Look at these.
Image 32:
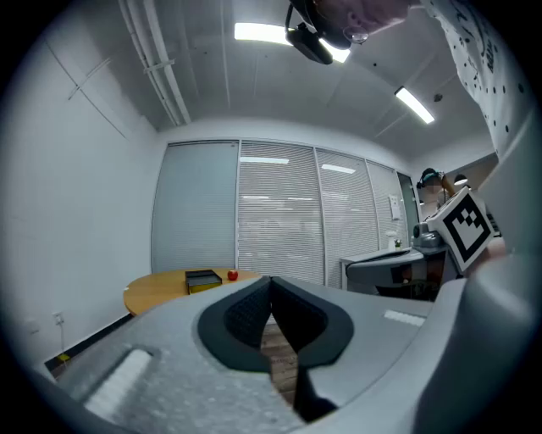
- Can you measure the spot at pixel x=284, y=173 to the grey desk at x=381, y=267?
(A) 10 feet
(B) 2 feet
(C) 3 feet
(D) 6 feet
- (D)
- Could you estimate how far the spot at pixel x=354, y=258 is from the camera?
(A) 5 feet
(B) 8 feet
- (A)
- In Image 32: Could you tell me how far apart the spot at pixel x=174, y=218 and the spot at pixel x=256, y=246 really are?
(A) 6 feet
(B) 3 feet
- (B)
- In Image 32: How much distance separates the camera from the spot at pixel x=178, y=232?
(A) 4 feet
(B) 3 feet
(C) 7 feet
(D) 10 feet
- (A)
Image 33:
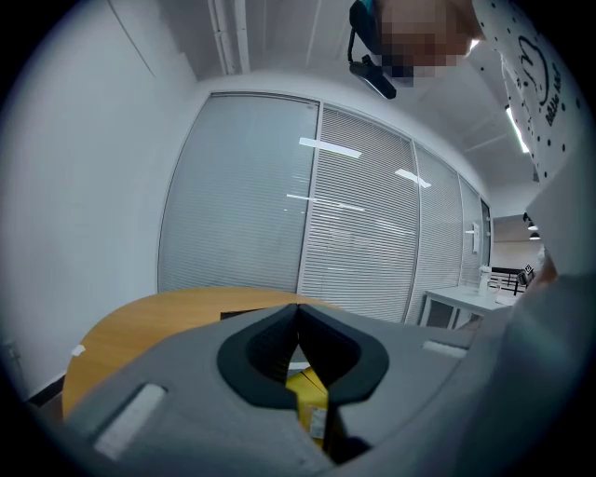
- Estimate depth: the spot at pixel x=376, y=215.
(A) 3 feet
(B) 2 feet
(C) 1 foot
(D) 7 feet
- (A)
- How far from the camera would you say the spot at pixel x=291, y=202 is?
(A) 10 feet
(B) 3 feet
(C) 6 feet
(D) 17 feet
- (B)
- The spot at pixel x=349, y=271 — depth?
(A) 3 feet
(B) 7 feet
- (A)
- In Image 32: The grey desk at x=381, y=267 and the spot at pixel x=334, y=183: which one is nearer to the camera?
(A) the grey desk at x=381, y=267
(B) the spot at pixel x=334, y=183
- (A)
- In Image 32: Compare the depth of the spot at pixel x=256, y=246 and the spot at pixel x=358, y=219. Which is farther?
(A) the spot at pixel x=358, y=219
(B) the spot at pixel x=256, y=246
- (A)
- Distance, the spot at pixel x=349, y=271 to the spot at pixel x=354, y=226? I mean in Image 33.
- 1 foot
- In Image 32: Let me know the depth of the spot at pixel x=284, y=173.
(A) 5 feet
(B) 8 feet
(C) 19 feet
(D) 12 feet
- (A)
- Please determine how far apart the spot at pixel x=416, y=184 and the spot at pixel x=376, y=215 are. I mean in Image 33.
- 2 feet
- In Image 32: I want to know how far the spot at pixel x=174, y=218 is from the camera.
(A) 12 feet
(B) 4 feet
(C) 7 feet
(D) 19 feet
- (B)
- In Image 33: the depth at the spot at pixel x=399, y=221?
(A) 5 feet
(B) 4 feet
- (B)
